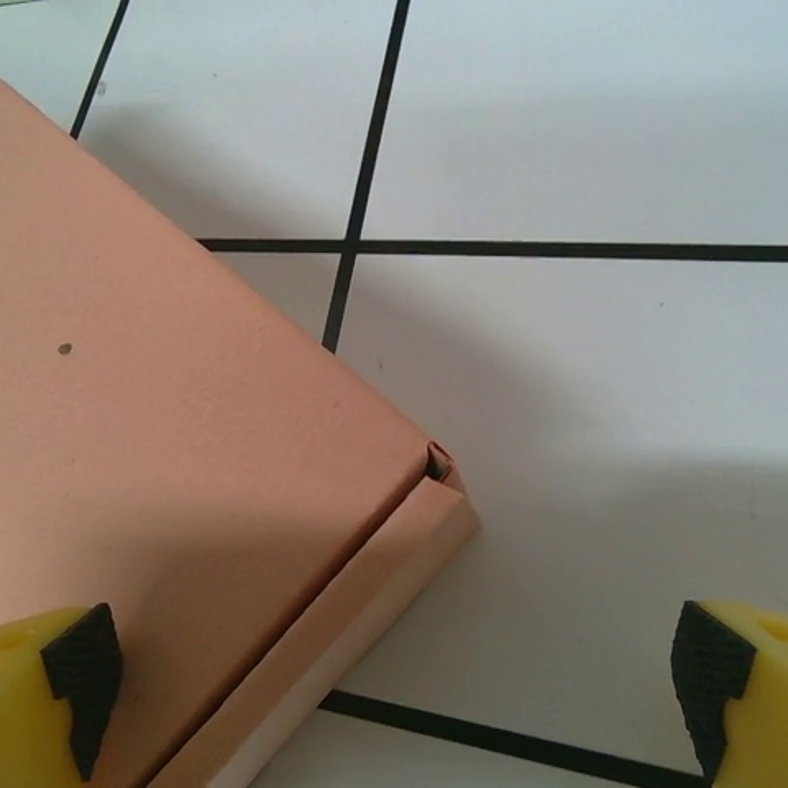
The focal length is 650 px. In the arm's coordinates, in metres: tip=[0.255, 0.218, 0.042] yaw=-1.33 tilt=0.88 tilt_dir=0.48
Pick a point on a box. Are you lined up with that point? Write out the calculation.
Box: at (94, 422)
Where the gripper would land, going straight down: (442, 644)
Gap right in the picture ≈ -0.050 m
Gap up in the picture ≈ 0.035 m
Picture right, in the arm's axes = (cos(yaw), sin(yaw)) = (cos(-1.33), sin(-1.33)) = (0.238, -0.971)
Picture up, in the arm's axes = (-sin(yaw), cos(yaw)) = (0.971, 0.238)
Move = gap right × picture right + gap up × picture up = -0.050 × (0.238, -0.971) + 0.035 × (0.971, 0.238) = (0.022, 0.057) m
Goal = tip + move = (0.255, 0.218) + (0.022, 0.057) = (0.277, 0.275) m
Distance to move = √(0.022² + 0.057²) = 0.061 m
Lined up (within 0.02 m)? 0.061 ≥ 0.02, so no
